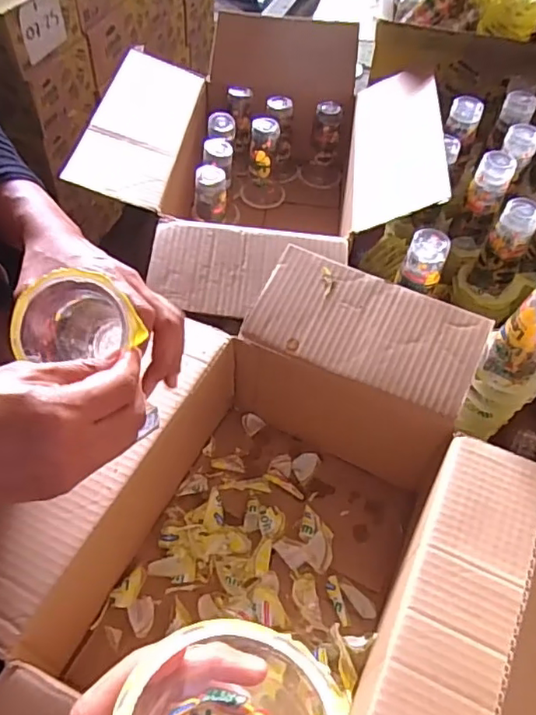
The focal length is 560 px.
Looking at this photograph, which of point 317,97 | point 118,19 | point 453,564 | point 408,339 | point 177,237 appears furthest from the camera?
point 118,19

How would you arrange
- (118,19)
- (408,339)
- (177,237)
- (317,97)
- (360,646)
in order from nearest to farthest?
(360,646) → (408,339) → (177,237) → (317,97) → (118,19)

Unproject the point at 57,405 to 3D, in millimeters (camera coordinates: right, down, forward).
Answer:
(-102, 23, 274)

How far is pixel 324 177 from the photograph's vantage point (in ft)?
3.06

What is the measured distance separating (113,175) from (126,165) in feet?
0.10

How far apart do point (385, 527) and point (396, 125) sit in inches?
21.20

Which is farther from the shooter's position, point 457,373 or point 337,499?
point 337,499

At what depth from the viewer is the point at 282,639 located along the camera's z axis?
205mm

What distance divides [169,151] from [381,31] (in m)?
0.43

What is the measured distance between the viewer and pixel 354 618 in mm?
537

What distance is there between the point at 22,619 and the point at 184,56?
73.77 inches

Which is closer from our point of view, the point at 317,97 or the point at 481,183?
the point at 481,183

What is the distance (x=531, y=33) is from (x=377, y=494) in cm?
74.3

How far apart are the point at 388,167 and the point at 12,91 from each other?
0.91 m

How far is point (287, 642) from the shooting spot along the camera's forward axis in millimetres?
204

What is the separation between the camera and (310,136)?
90.6cm

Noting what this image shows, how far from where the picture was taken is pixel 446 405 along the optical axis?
0.54 meters

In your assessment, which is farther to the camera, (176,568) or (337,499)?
(337,499)

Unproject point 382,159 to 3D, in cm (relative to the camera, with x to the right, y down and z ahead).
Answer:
(15.0, -26.1, 74.2)

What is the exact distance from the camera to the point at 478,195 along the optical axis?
69.2cm

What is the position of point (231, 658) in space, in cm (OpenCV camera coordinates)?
(-1.3, 11.1, 20.8)

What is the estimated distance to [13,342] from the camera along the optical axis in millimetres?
343

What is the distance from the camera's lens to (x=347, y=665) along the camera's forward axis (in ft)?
1.65
